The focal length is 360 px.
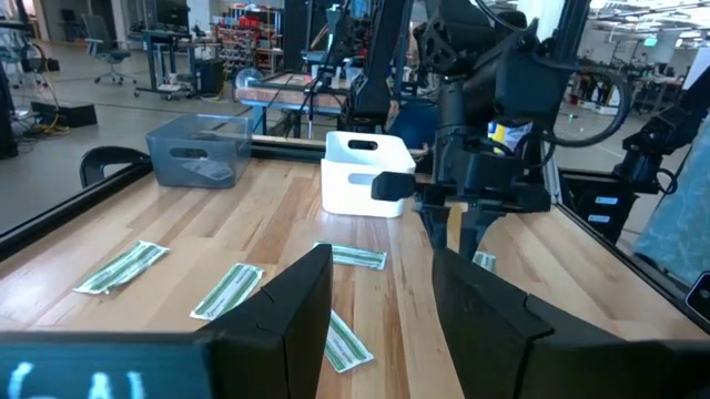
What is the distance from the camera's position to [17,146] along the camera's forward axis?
2.921m

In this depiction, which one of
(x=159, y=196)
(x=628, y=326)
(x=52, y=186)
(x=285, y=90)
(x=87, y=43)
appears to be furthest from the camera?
(x=87, y=43)

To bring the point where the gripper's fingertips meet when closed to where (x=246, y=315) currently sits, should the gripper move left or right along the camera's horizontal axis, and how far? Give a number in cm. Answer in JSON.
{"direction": "left", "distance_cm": 2.9}

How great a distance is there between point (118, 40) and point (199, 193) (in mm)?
5292

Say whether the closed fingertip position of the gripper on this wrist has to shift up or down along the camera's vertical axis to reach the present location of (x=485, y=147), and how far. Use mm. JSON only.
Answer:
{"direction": "up", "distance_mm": 75}

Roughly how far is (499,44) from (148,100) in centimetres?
524.1

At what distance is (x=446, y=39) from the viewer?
378mm

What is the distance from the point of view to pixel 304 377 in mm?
70

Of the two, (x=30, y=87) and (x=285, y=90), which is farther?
(x=30, y=87)

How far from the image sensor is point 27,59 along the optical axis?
350.4 centimetres

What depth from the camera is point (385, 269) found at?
42.0cm

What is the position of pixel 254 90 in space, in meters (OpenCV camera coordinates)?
(-0.503, -0.552, 1.753)

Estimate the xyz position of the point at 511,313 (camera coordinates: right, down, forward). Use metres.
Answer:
(0.029, 0.021, 0.067)

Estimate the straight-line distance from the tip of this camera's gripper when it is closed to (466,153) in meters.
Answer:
0.245

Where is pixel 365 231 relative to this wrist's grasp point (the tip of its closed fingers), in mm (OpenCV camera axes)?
(1, 20, 395)

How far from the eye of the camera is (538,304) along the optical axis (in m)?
0.071

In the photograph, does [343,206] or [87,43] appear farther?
[87,43]

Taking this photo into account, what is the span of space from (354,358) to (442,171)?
0.199m

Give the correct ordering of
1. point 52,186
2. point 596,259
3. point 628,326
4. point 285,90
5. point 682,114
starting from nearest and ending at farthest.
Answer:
1. point 628,326
2. point 596,259
3. point 682,114
4. point 285,90
5. point 52,186

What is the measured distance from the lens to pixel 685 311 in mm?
385

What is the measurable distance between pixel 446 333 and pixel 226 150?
0.524 metres

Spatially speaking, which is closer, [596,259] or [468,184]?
[468,184]

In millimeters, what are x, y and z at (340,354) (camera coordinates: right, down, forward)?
(-15, 126, 298)

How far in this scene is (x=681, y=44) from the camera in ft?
11.280

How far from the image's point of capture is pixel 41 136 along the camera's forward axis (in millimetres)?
3270

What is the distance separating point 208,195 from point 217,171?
42 millimetres

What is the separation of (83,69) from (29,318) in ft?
18.721
